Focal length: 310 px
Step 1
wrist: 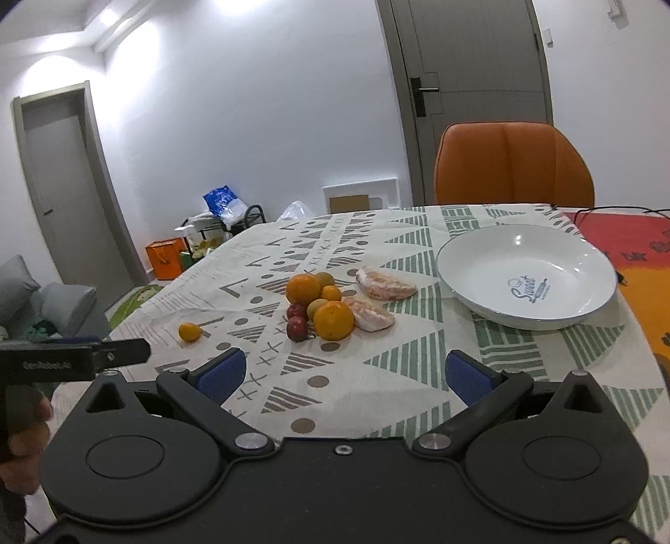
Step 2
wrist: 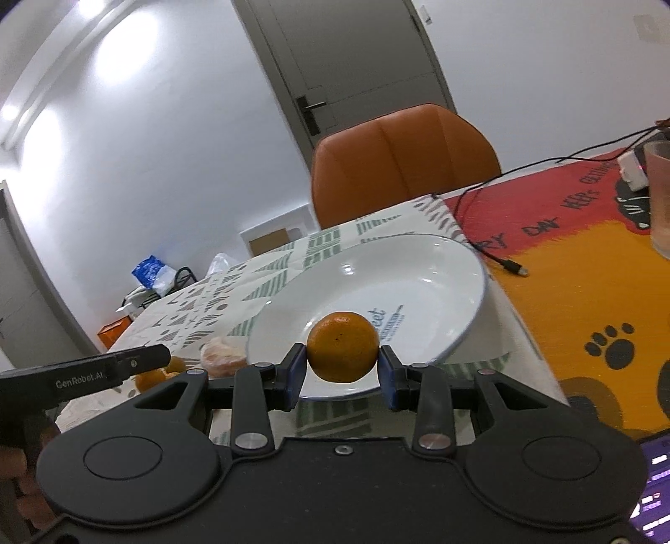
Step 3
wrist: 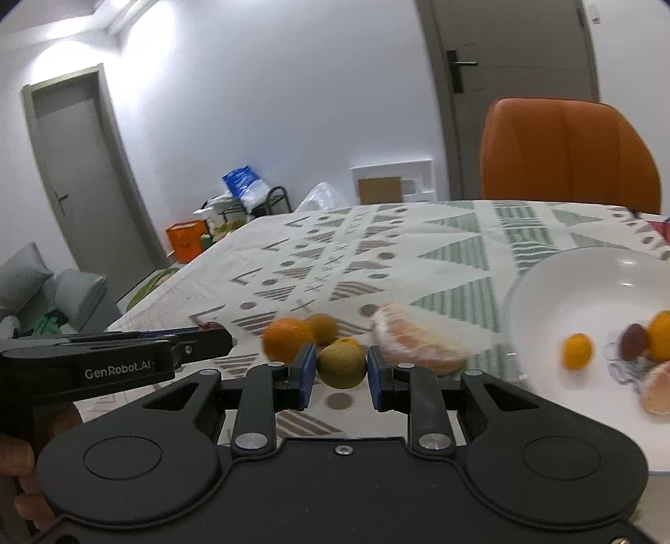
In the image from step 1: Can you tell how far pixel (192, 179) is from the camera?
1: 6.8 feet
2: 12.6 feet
1
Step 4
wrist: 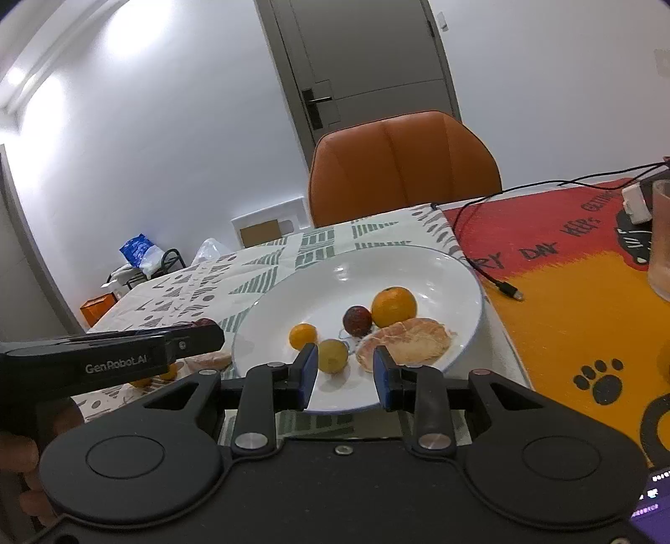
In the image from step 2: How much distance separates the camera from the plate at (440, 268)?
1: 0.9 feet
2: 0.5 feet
1
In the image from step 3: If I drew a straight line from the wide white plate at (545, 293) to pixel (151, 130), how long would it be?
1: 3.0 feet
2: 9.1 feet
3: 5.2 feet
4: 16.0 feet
2
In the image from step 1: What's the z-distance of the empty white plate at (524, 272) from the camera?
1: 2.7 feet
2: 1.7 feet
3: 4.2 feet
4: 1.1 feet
4
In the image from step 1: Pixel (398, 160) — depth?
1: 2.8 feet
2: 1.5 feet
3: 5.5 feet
3
